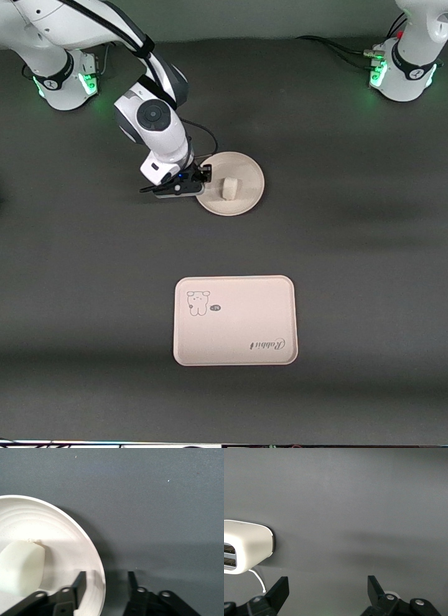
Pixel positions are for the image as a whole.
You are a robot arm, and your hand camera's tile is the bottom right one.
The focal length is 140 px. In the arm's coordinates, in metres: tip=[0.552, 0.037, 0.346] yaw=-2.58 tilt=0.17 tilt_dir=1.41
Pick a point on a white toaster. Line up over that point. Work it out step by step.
White toaster: at (244, 547)
Going straight down, the gripper lands at: (344, 530)
Offset right in the image ≈ -0.283 m
Offset up in the image ≈ -0.024 m
Image right, in the arm's axes = (cos(yaw), sin(yaw)) = (cos(-2.58), sin(-2.58)) = (-0.846, -0.533)
Image up, in the arm's axes = (-sin(yaw), cos(yaw)) = (0.533, -0.846)
Move = offset right × image right + offset up × image up = -0.283 × (-0.846, -0.533) + (-0.024) × (0.533, -0.846) = (0.227, 0.171) m
New position = tip + move = (0.552, 0.037) + (0.227, 0.171) = (0.779, 0.208) m
Length of the move = √(0.227² + 0.171²) = 0.284 m
Lined up already (within 0.02 m)? 0.284 ≥ 0.02, so no
